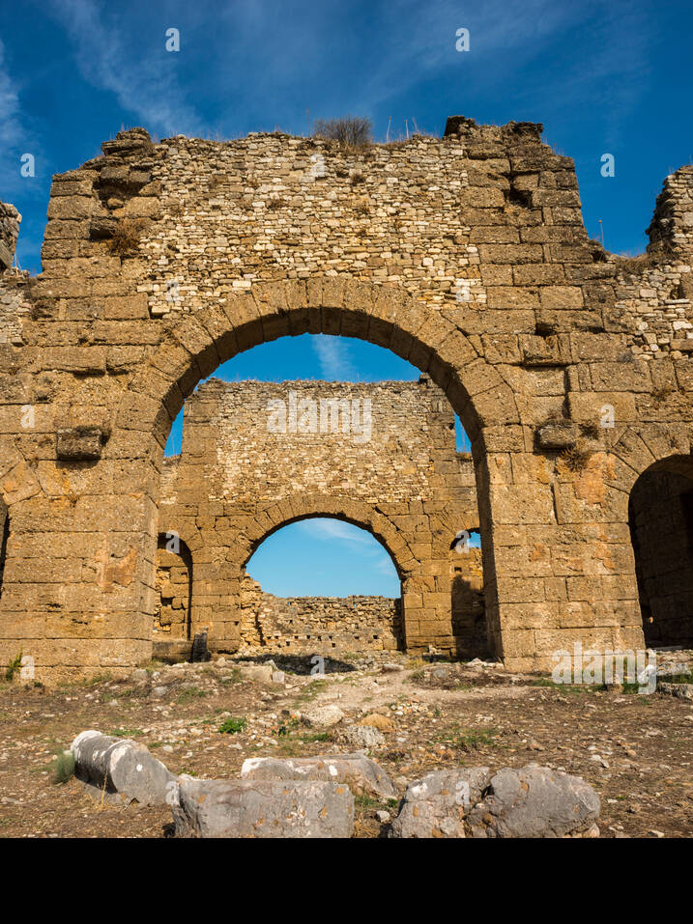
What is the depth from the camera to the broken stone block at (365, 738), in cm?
489.5
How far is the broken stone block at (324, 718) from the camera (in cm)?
555.5
